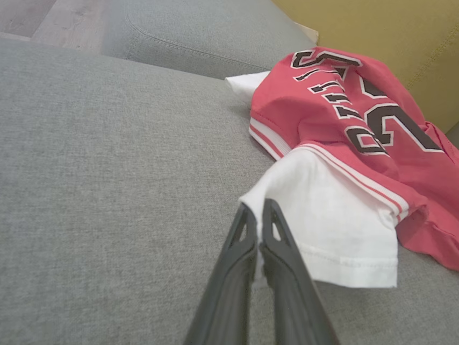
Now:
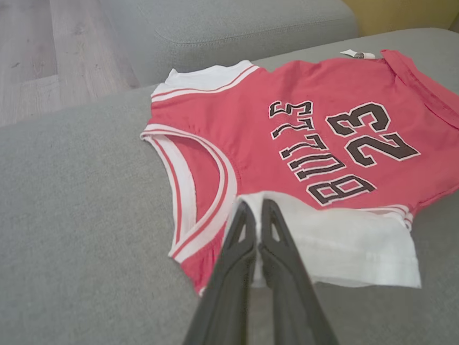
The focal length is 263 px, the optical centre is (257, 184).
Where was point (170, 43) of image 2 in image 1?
[135, 31]
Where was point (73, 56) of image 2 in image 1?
[59, 29]
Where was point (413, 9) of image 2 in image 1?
hidden
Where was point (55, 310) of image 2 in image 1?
out of view
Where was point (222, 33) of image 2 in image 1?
[201, 46]
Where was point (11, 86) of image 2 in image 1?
out of view
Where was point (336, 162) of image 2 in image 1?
hidden
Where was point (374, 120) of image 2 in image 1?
hidden
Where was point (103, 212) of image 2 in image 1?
out of view
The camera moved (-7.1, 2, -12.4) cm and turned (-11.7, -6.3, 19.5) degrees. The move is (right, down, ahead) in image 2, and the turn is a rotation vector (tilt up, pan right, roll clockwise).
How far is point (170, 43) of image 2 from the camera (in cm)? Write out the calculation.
Match in image 1: (135, 31)
Lens distortion: small
With the camera's turn undone = (135, 31) rotated by (11.7, 6.3, -19.5) degrees = (99, 14)
Shift in x = 99 - 170 = -71 px
Pixels from centre = 99 - 257 = -158 px
Depth = (focal length × move right - pixels from centre × move ahead) / shift = (263 × (-7.1) - (-158) × (-12.4)) / (-71) = (-1867.3 - 1959.2) / (-71) = -3826.5 / (-71) = 53.9 cm
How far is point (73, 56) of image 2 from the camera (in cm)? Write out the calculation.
Match in image 1: (59, 29)
Lens distortion: too large to triangulate
Estimated depth ≈ 104.8 cm
